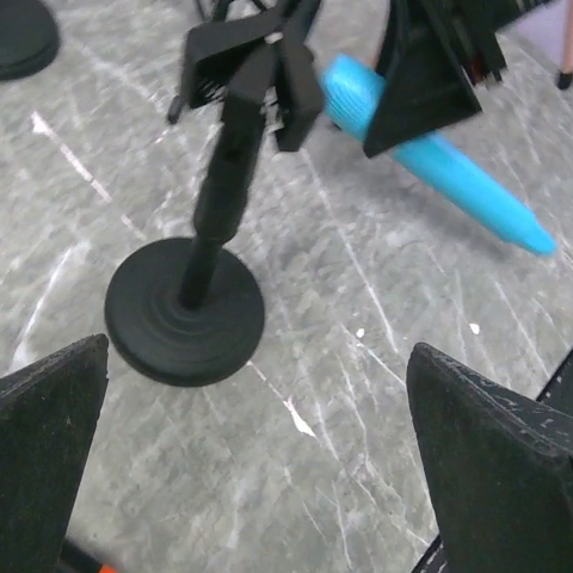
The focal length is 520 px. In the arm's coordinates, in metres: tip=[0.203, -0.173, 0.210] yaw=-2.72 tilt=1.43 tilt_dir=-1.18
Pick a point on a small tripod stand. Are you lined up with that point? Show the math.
Small tripod stand: pixel (184, 301)
Going straight down, the gripper lands at: (181, 476)
Offset right in the picture ≈ -0.012 m
Offset up in the picture ≈ 0.106 m
Picture right, in the arm's axes = (cos(yaw), sin(yaw)) = (cos(-2.72), sin(-2.72)) = (-0.912, -0.409)
Picture up, in the arm's axes = (-sin(yaw), cos(yaw)) = (0.409, -0.912)
Move = offset right × picture right + offset up × picture up = -0.012 × (-0.912, -0.409) + 0.106 × (0.409, -0.912) = (0.054, -0.092) m
Goal = tip + move = (0.203, -0.173) + (0.054, -0.092) = (0.257, -0.265) m
Distance to move = √(0.054² + (-0.092)²) = 0.107 m
Lined up (within 0.02 m)? 0.107 ≥ 0.02, so no
